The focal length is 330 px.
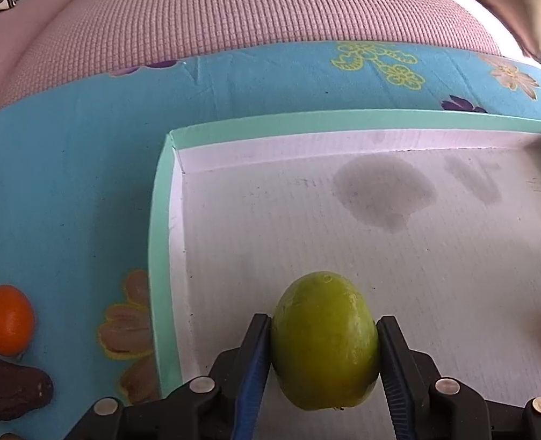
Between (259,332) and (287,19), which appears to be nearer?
(259,332)

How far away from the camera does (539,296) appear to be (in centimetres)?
13.9

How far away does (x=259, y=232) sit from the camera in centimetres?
15.9

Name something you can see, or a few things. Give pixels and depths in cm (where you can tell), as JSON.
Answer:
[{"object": "large green fruit", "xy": [324, 368], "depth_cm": 9.3}, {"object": "dark date", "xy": [5, 390]}]

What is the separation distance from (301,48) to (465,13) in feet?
1.001

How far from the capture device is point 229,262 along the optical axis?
151 millimetres

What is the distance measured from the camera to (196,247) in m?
0.154

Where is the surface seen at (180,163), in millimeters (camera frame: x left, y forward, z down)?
(47, 167, -30)

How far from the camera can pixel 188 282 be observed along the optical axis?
145mm

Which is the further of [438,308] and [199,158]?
[199,158]

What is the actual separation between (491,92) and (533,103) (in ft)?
0.198

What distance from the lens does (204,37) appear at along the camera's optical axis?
0.281 meters

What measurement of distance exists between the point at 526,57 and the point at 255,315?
541 millimetres

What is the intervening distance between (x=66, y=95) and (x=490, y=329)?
1.084ft

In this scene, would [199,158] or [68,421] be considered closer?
[68,421]

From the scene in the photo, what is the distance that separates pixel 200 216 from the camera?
0.163 meters

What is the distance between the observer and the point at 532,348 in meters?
0.124

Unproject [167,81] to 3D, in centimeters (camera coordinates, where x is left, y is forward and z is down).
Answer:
(7.9, 22.2, -10.2)
